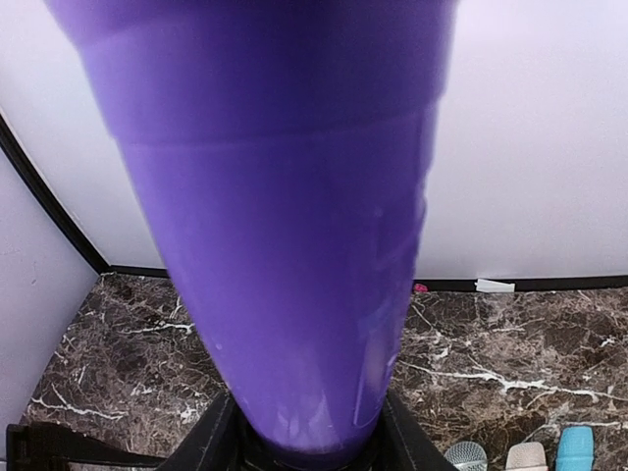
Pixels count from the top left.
**How far from the camera would you say pixel (192, 379) is? Round it. Tell me briefly.**
The photo places pixel (192, 379) at a depth of 18 inches.

**I'm checking: pixel (166, 439) further than 8.6 inches from the camera?**
yes

**I'd like to know the distance between pixel (166, 439) and pixel (142, 219). Round it. Answer in a sentence.**
Measured point to point, pixel (166, 439) and pixel (142, 219) are 15 inches apart.

**How far from the camera would you say pixel (14, 239) is? Round it. Tell me briefly.**
Pixel (14, 239) lies at roughly 21 inches from the camera.

**Say the depth of pixel (577, 181). Round it. Tell me briefly.**
In camera coordinates, pixel (577, 181) has a depth of 13 inches.

